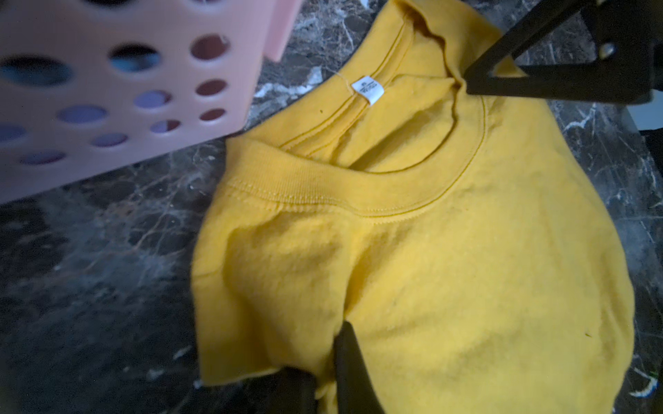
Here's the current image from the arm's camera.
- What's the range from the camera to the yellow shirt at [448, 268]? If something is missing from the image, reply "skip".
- 124 millimeters
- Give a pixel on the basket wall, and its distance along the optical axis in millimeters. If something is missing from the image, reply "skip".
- [107, 89], 53 millimeters
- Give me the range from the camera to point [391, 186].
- 121 millimeters
